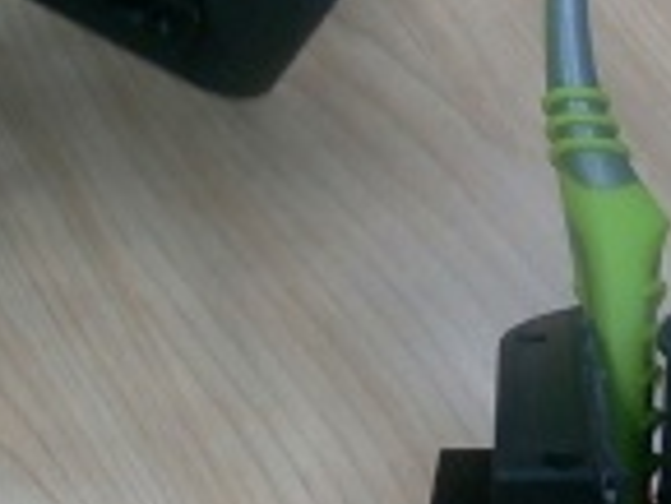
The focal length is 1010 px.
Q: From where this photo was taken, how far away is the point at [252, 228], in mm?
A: 228 mm
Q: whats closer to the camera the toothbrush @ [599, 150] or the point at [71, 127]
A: the toothbrush @ [599, 150]
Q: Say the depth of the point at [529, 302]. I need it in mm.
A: 211 mm
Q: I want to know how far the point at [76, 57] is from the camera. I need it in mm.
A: 260 mm
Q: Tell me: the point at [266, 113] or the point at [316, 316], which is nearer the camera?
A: the point at [316, 316]
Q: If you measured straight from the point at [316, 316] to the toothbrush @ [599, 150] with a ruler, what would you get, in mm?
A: 127 mm
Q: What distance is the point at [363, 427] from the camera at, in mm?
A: 199 mm
